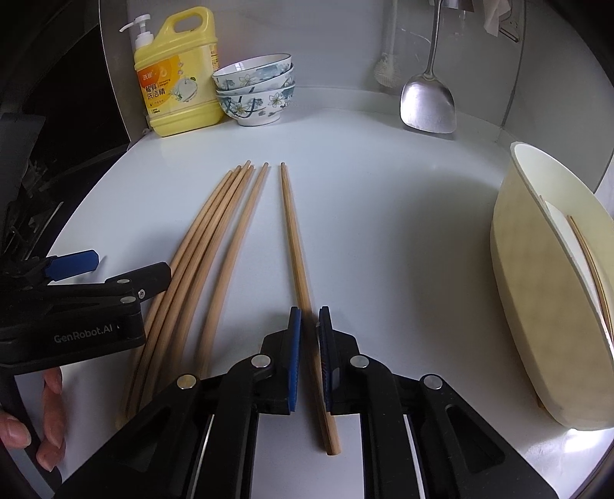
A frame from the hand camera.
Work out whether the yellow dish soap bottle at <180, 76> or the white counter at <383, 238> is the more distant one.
the yellow dish soap bottle
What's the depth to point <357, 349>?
roughly 8.8 centimeters
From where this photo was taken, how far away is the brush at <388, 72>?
roughly 27.7 centimeters
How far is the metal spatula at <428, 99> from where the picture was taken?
roughly 25.1 centimeters
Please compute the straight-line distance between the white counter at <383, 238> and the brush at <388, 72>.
roughly 32.0 centimeters
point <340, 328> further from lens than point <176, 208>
no
